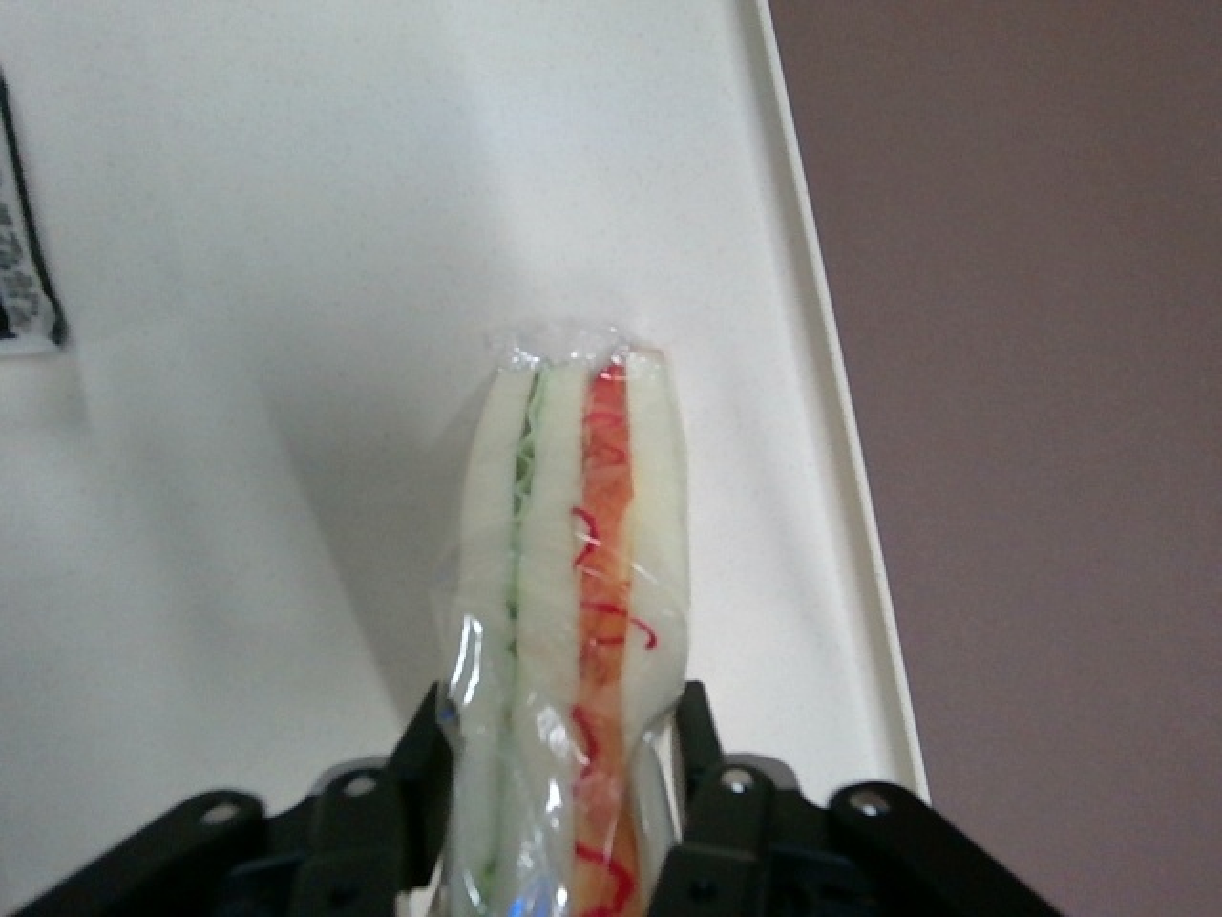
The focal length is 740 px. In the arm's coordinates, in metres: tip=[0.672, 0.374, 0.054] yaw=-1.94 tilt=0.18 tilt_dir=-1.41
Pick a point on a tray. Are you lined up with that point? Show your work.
Tray: pixel (298, 201)
Going straight down, the gripper lands at: (573, 712)
Error right in the image ≈ -0.066 m
Error up in the image ≈ 0.123 m
Image right, in the arm's axes = (cos(yaw), sin(yaw)) = (cos(-1.94), sin(-1.94)) = (-0.361, -0.933)
Image up, in the arm's axes = (-sin(yaw), cos(yaw)) = (0.933, -0.361)
Move = error right × image right + error up × image up = -0.066 × (-0.361, -0.933) + 0.123 × (0.933, -0.361) = (0.139, 0.017) m
New position = tip + move = (0.672, 0.374) + (0.139, 0.017) = (0.811, 0.391) m
Distance to move = √(0.139² + 0.017²) = 0.140 m
Lined up (within 0.02 m)? 0.140 ≥ 0.02, so no
